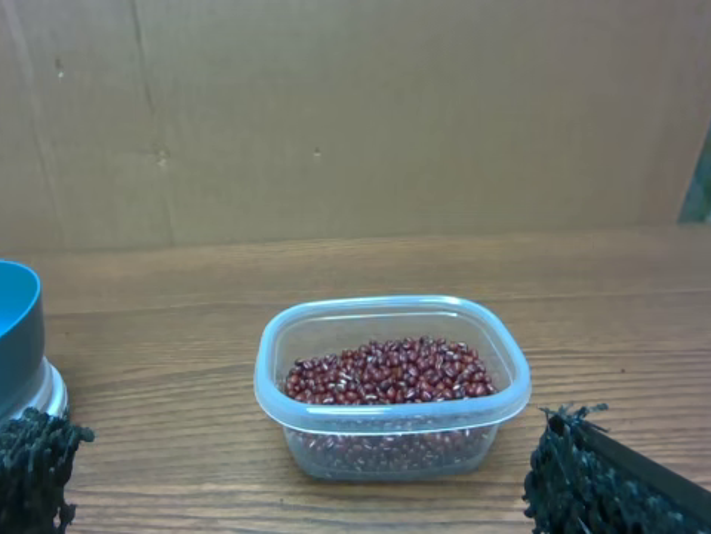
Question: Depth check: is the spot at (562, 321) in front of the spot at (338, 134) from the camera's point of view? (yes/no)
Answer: Yes

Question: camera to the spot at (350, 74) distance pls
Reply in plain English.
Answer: Close to 54.7 centimeters.

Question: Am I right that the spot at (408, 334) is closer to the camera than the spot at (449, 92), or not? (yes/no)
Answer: Yes

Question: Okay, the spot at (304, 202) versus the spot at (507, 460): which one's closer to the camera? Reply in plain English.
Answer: The spot at (507, 460), I think.

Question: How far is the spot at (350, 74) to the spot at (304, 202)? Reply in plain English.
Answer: Just about 16.1 centimeters.

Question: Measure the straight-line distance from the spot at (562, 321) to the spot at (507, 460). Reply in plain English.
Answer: Just about 18.5 centimeters.

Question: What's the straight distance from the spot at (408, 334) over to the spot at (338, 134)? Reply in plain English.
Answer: Around 30.8 centimeters, point to point.

